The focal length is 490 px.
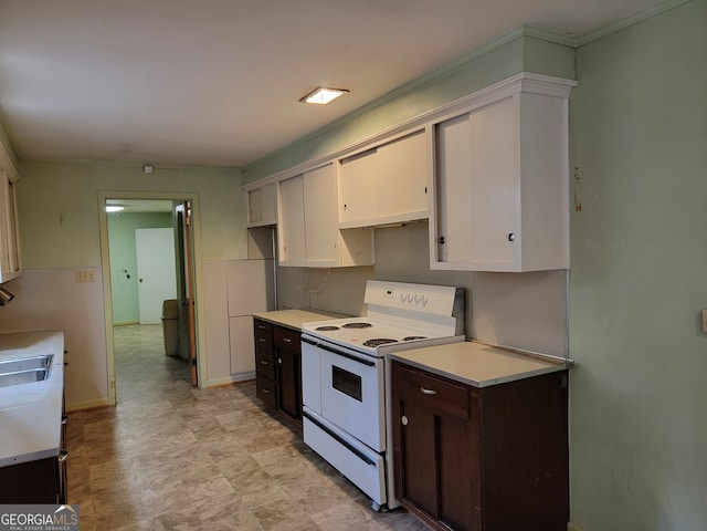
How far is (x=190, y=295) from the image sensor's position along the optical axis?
5.06 meters

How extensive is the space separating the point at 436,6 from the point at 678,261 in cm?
133

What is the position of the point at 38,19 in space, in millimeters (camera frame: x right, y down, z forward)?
(-1168, -910, 1806)

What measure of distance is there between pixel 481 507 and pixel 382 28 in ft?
6.60

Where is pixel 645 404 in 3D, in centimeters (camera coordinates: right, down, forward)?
(118, 56, 196)

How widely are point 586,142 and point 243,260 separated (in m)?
3.84

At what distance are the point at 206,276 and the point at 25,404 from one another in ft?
10.3

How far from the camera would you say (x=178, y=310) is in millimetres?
6598

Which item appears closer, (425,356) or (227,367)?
(425,356)

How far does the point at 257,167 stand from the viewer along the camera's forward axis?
15.8ft

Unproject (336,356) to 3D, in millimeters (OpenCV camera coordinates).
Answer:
(-102, 541, 2895)

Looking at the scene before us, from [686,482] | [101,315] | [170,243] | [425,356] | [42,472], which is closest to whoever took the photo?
[42,472]

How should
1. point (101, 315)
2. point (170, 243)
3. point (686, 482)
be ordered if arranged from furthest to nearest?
point (170, 243), point (101, 315), point (686, 482)

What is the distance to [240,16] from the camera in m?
1.85

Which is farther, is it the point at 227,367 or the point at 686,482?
the point at 227,367

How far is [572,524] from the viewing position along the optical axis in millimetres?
2246

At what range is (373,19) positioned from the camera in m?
1.92

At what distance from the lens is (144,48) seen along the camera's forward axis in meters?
2.11

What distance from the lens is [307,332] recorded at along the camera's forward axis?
3279 millimetres

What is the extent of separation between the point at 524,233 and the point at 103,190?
4005 mm

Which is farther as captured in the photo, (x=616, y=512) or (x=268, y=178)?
(x=268, y=178)

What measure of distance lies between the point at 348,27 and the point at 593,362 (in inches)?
69.4

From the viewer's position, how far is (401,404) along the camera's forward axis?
2465 millimetres
